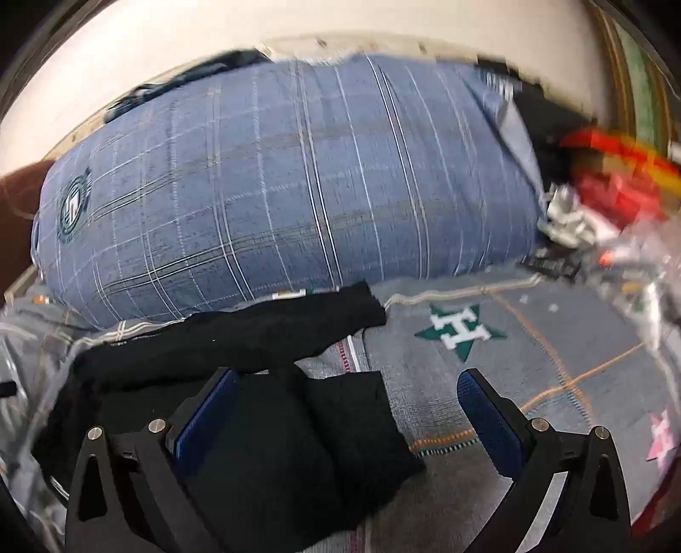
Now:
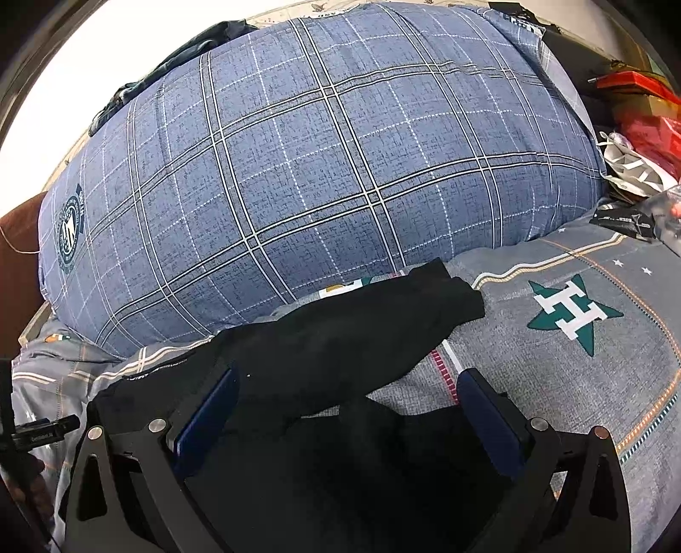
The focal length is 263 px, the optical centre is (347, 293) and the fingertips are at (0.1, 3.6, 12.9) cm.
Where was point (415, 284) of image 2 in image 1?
[342, 297]
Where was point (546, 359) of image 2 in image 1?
[422, 358]
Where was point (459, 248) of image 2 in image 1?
[388, 275]
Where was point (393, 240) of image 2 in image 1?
[334, 262]
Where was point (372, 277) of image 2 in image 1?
[314, 288]
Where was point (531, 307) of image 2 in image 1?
[424, 323]
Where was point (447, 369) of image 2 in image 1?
[345, 354]
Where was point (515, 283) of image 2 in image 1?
[418, 304]
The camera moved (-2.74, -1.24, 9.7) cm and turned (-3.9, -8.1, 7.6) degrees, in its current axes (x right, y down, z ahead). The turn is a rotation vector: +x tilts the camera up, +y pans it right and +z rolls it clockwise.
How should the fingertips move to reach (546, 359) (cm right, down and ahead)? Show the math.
Match in image 1: (422, 358)
Lens distortion: too large to triangulate
Estimated depth ≈ 14.7 cm
Right of the camera ≈ 14.6 cm
Down from the camera ≈ 4.8 cm
Offset = (right, down, depth) - fingertips = (14.6, 4.8, 14.7) - (0.1, 3.6, 12.9) = (14.5, 1.2, 1.8) cm
Would the fingertips close on that exact spot? no
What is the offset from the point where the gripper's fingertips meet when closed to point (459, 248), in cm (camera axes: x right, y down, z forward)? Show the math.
Match in image 1: (388, 275)
Lens distortion: too large to triangulate
Estimated depth ≈ 33.0 cm
Right of the camera ≈ 15.2 cm
Down from the camera ≈ -6.1 cm
Offset = (right, down, depth) - fingertips = (15.2, -6.1, 33.0) - (0.1, 3.6, 12.9) = (15.1, -9.7, 20.1) cm
Would the fingertips close on that exact spot? no
